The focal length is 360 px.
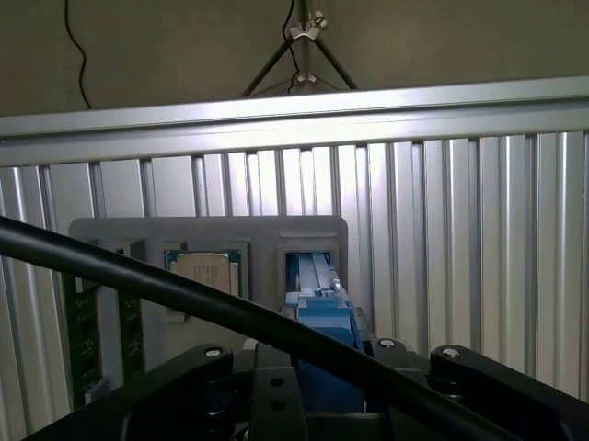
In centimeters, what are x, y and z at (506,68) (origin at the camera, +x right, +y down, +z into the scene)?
(63.8, -46.9, 107.5)

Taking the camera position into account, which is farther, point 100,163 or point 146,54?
point 146,54

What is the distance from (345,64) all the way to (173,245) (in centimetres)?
99.9

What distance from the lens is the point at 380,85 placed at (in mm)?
1090

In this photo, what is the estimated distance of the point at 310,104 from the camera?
259 mm

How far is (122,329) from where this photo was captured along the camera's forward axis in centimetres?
24.8

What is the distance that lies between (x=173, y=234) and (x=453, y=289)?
0.21 m

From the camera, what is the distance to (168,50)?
1.09m

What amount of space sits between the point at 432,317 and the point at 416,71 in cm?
100.9

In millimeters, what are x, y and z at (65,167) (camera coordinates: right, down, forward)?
(-172, -43, 270)

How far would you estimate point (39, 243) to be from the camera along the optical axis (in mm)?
66

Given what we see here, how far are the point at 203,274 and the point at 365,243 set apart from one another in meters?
0.12

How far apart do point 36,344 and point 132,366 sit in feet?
0.30

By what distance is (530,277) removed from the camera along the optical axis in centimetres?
26.4

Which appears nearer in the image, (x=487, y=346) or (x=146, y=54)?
(x=487, y=346)

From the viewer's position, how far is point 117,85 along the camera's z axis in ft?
3.61

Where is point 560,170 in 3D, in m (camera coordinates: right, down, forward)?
(0.192, -0.039, 0.257)

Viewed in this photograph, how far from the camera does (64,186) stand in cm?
27.1

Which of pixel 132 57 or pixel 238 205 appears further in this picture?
pixel 132 57

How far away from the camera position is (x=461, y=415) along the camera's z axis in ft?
0.24

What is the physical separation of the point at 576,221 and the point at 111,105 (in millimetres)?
1196
